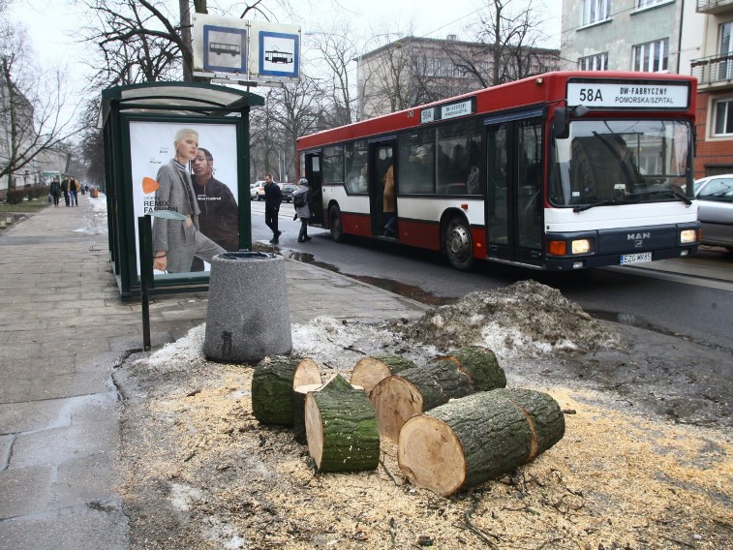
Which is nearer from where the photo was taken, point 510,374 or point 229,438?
point 229,438

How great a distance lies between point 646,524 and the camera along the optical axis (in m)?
3.04

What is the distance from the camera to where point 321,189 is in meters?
18.5

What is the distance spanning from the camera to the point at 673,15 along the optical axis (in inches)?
1148

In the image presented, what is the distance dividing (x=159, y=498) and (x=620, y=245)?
7.87 meters

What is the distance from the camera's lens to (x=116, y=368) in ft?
18.2

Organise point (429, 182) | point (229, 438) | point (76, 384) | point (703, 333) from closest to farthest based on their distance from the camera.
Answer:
point (229, 438)
point (76, 384)
point (703, 333)
point (429, 182)

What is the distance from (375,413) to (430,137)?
31.8ft

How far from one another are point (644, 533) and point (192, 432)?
2.62m

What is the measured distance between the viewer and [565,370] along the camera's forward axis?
18.8ft

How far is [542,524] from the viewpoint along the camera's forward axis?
303 cm

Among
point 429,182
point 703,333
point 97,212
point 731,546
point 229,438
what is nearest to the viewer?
point 731,546

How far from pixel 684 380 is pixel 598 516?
2853mm

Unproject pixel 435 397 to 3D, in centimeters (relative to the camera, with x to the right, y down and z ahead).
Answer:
(41, 74, 395)

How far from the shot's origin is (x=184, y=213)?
27.3 ft

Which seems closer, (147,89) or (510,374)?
(510,374)

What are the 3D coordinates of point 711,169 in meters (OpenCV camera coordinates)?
(14.56, -4.44, 27.63)

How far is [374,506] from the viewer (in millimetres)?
3187

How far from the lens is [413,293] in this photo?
33.0ft

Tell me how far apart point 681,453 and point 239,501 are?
8.35ft

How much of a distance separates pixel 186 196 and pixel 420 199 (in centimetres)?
582

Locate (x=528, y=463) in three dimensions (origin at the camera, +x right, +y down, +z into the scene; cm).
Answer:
(89, 104, 361)

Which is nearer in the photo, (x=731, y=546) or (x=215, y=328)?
(x=731, y=546)
